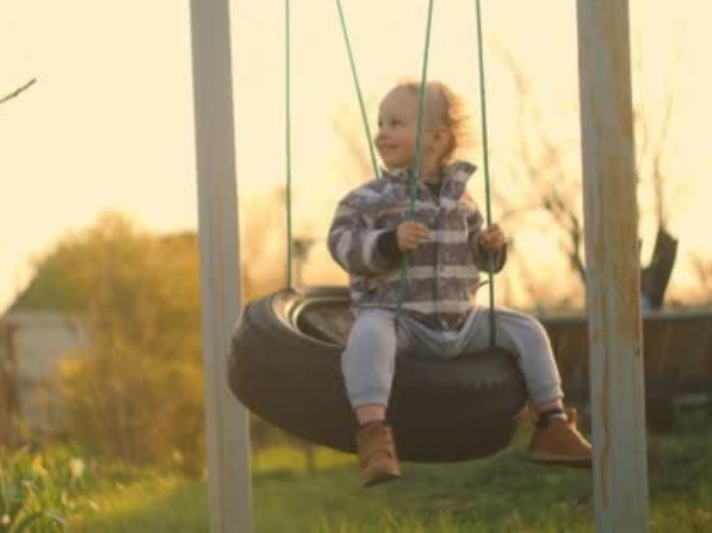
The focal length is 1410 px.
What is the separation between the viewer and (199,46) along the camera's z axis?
432cm

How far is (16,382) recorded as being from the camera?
10212 millimetres

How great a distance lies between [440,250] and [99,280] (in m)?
7.44

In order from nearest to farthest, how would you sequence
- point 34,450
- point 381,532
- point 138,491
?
point 381,532, point 138,491, point 34,450

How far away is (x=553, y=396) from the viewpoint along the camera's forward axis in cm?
340

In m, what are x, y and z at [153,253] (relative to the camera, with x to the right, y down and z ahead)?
(-1.55, -0.10, 10.81)

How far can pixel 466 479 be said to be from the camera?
7.84m

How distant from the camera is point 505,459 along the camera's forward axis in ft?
26.5

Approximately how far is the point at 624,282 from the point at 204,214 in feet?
4.86

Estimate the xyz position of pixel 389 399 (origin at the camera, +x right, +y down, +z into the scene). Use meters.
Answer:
(0.08, 0.30, 3.21)

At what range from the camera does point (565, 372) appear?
27.2ft

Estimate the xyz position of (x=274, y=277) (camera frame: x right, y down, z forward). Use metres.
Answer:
(-0.60, 0.08, 10.32)

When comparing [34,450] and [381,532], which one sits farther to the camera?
[34,450]

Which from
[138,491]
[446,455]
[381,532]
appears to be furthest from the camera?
[138,491]

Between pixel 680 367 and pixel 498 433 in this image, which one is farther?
pixel 680 367

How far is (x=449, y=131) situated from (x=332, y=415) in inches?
32.4

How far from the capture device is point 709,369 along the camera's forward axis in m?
8.56

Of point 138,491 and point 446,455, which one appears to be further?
point 138,491

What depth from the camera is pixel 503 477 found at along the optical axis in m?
7.73

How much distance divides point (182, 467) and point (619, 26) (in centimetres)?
713

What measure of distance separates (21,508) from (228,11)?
7.69 ft

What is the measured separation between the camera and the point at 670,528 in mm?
6016

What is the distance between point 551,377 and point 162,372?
718 cm
